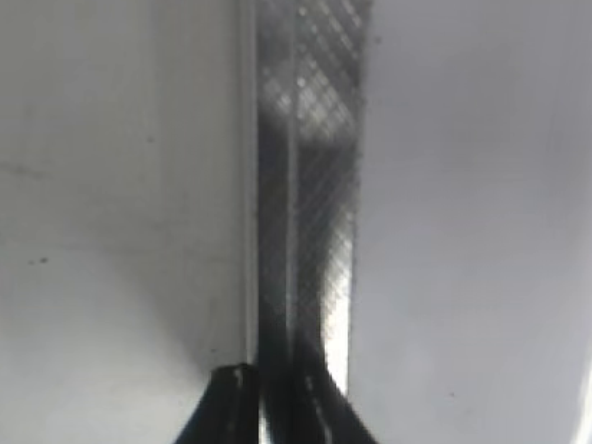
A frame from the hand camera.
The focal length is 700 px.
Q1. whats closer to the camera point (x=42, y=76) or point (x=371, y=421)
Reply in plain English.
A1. Point (x=42, y=76) sits closer.

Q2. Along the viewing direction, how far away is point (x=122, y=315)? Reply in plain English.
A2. Approximately 11.8 centimetres.

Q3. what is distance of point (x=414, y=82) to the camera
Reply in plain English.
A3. It's 11.3 centimetres away.

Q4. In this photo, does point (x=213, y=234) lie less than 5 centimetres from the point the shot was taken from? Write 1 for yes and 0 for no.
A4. 0

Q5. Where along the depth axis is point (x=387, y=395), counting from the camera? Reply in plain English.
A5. Roughly 13.2 centimetres from the viewpoint.

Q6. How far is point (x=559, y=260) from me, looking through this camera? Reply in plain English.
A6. Point (x=559, y=260) sits about 12.9 centimetres away.

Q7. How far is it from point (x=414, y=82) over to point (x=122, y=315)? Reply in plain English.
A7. 6.1 centimetres

